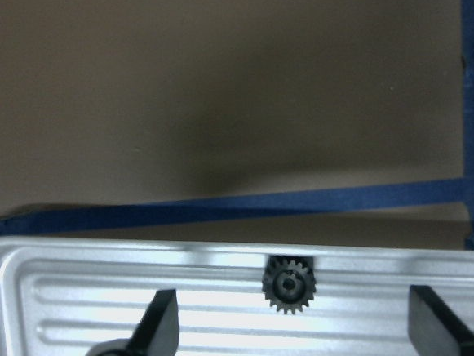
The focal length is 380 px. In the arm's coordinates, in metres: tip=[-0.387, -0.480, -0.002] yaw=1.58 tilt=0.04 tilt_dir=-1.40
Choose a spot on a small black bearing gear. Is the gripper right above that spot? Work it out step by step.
Small black bearing gear: at (289, 282)
Where the gripper would land: (290, 296)
Gap right in the picture: about -0.001 m
Gap up in the picture: about 0.010 m
Picture right, in the arm's axes = (cos(yaw), sin(yaw)) = (cos(1.58), sin(1.58)) = (-0.009, 1.000)
Picture up, in the arm's axes = (-sin(yaw), cos(yaw)) = (-1.000, -0.009)
Move = gap right * picture right + gap up * picture up = -0.001 * (-0.009, 1.000) + 0.010 * (-1.000, -0.009) = (-0.010, -0.001) m
Target = tip + move = (-0.387, -0.480) + (-0.010, -0.001) = (-0.397, -0.481) m
Length of the move = sqrt((-0.010)^2 + (-0.001)^2) = 0.010 m
Lined up (within 0.02 m)? 0.010 < 0.02, so yes
